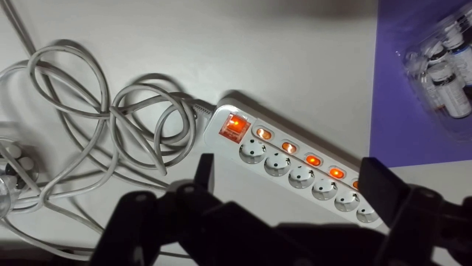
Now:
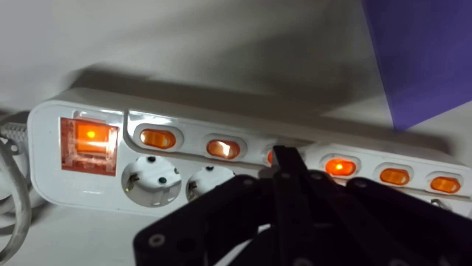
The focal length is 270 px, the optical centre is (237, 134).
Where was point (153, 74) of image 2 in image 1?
[265, 102]
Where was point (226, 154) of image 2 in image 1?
[289, 150]
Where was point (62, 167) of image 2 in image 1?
[219, 133]
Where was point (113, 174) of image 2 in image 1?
[238, 143]
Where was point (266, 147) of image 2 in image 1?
[307, 153]
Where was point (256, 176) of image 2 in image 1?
[298, 164]
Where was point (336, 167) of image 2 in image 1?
[334, 172]
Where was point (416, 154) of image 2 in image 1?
hidden
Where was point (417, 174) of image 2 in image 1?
hidden
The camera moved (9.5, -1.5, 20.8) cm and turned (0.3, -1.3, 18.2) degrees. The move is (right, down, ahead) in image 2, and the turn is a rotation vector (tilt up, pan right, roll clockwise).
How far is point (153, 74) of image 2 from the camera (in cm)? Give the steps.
In image 1: (265, 102)
Lens distortion: small
Without the rotation = (265, 102) rotated by (-0.3, 1.3, -18.2) degrees = (260, 95)
Shift in x = 260 - 153 = 107 px
Pixels from centre = 260 - 237 = 23 px
Depth = (focal length * move right - pixels from centre * move ahead) / shift = (270 * 9.5 - 23 * 20.8) / 107 = (2565 - 478.4) / 107 = 2086.6 / 107 = 19.5 cm
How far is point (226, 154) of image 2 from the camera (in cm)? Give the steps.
In image 1: (289, 150)
Lens distortion: small
Without the rotation = (289, 150) rotated by (-0.3, 1.3, -18.2) degrees = (298, 133)
Shift in x = 298 - 226 = 72 px
Pixels from centre = 298 - 237 = 61 px
Depth = (focal length * move right - pixels from centre * move ahead) / shift = (270 * 9.5 - 61 * 20.8) / 72 = (2565 - 1268.8) / 72 = 1296.2 / 72 = 18.0 cm
